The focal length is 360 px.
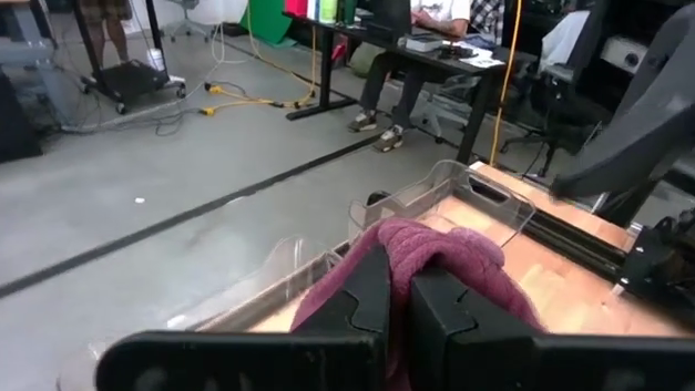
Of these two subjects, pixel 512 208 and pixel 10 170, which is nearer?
pixel 512 208

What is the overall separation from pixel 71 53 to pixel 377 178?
110.66 inches

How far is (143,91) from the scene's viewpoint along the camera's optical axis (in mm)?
2917

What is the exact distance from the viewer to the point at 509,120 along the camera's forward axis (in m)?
3.161

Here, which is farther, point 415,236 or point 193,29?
point 193,29

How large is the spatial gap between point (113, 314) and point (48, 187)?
1.115m

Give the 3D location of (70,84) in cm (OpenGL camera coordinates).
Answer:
(-227.4, 91.0, -292.7)

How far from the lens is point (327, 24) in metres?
2.487

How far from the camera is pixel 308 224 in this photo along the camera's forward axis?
1987mm

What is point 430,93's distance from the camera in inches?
131.69

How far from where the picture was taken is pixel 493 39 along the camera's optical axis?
267.7cm

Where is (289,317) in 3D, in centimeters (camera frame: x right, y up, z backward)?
(-7.3, -15.5, -45.3)

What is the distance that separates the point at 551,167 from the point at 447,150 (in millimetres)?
777

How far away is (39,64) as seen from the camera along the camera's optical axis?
2.382m

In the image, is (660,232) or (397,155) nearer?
(660,232)

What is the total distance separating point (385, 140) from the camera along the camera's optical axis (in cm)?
280.5

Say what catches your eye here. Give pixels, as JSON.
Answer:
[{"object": "clear plastic bin", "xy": [450, 196]}]

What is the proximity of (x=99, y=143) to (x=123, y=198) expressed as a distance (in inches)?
29.49
